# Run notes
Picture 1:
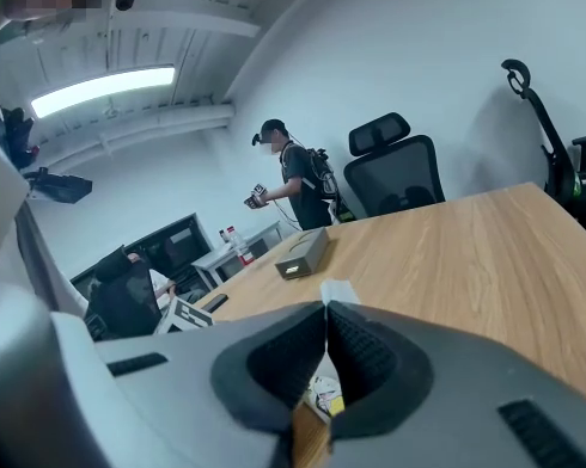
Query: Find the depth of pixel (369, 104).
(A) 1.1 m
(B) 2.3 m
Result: A
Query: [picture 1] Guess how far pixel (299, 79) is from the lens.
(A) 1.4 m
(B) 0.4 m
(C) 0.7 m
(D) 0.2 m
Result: A
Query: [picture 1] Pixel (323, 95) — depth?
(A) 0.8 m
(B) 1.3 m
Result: B
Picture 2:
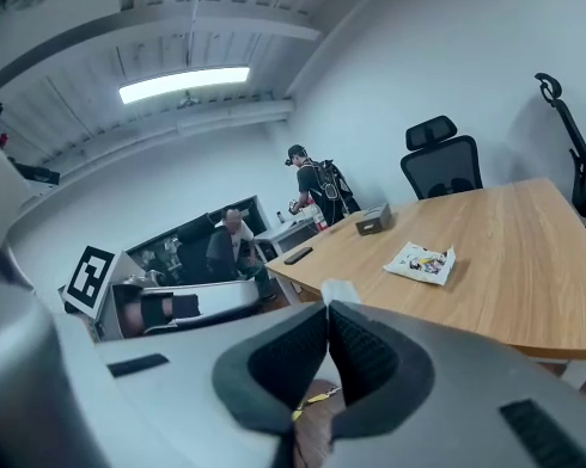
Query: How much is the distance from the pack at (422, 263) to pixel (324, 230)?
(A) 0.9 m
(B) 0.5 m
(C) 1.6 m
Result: A
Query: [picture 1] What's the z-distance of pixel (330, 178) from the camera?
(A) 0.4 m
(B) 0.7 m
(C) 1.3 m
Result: C
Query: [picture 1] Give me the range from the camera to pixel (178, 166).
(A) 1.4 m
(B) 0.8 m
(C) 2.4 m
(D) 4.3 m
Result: C
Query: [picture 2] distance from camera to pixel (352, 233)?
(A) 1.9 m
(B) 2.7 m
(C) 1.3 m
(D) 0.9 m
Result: D
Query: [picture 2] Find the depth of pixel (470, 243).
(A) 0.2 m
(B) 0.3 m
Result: B
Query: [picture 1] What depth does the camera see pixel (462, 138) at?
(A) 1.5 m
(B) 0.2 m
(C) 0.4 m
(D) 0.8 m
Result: D
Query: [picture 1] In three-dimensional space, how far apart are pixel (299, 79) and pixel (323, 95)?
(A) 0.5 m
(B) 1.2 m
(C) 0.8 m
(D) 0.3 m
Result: D
